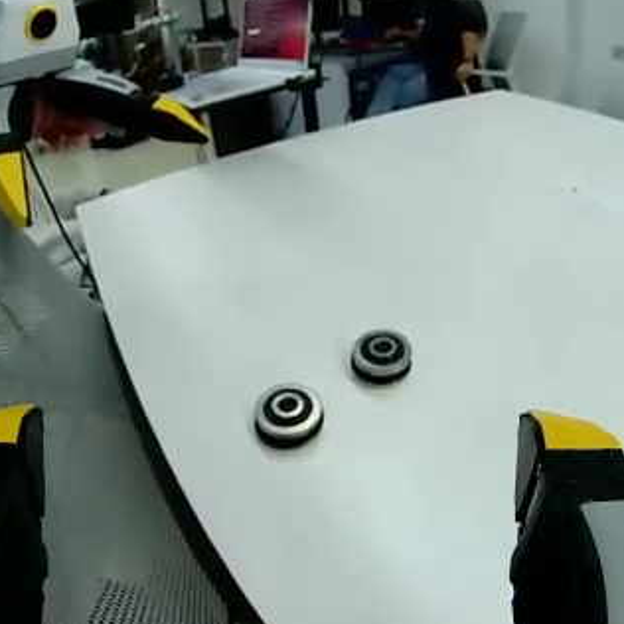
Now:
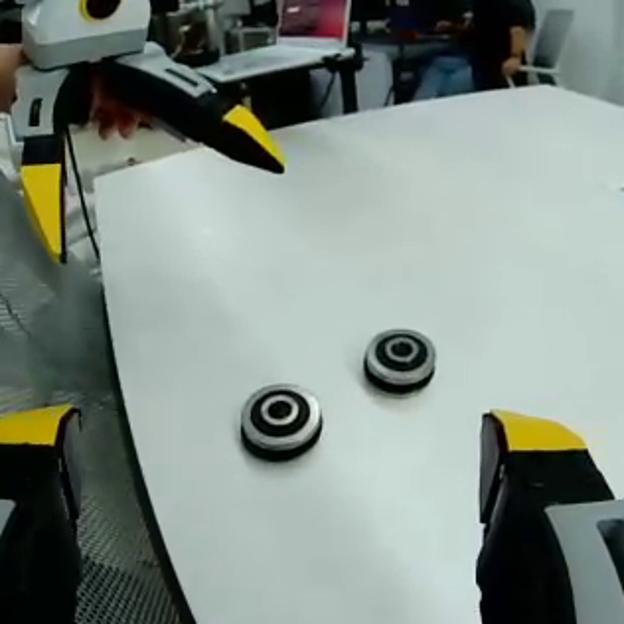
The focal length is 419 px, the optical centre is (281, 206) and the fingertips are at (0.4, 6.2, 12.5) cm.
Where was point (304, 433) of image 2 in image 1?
[309, 423]
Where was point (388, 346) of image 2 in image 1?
[370, 345]
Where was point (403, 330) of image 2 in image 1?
[383, 331]
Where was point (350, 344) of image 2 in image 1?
[336, 344]
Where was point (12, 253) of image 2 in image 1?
[25, 287]
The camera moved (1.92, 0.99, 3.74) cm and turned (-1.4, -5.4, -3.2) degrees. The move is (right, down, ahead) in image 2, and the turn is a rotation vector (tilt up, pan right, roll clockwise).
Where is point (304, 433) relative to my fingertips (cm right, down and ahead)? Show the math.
In image 1: (309, 423)
Lens distortion: noticeable, but triangulation still works here
With the camera's turn undone = (309, 423) rotated by (1.4, 5.4, 3.2) degrees = (337, 414)
Disparity in x = 337 − 304 = 33 px
Pixels from centre = 337 − 281 = 56 px
Depth = (focal length × move right − pixels from centre × move ahead) / disparity = (419 × 1.92 − 56 × 3.74) / 33 = (804.48 − 209.44) / 33 = 595.04 / 33 = 18.0 cm
Right of the camera ≈ 1.1 cm
Down from the camera ≈ 10.9 cm
From the fingertips = (right, down, depth) − fingertips = (1.1, 10.9, 18.0) − (0.4, 6.2, 12.5) = (0.7, 4.7, 5.5) cm
Between the fingers? no
